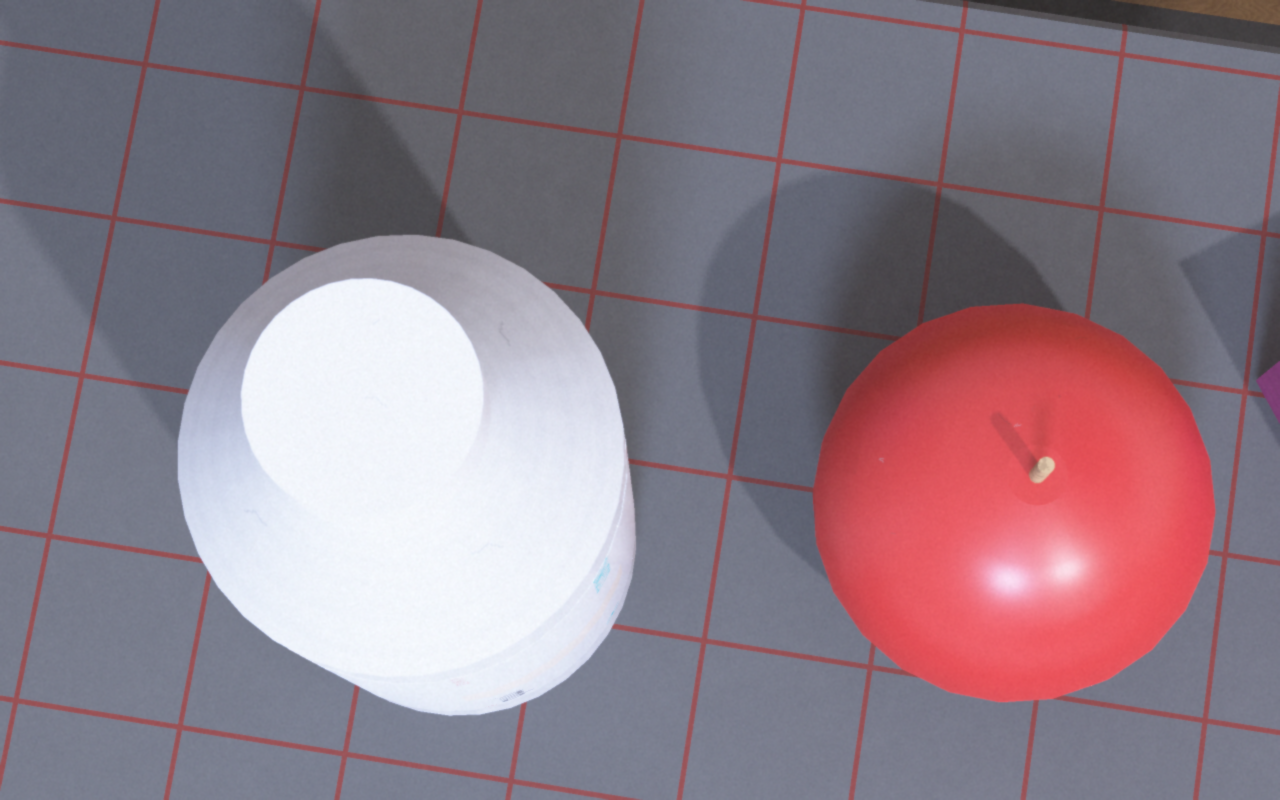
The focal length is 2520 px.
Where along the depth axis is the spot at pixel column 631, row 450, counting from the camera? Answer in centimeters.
About 45.6 cm.
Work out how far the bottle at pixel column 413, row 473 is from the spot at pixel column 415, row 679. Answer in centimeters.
About 5.6 cm.
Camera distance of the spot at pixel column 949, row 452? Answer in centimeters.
About 39.5 cm.
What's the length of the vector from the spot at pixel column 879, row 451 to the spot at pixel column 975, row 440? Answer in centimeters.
About 1.6 cm.
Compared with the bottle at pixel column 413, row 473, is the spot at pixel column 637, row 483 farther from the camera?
Yes.
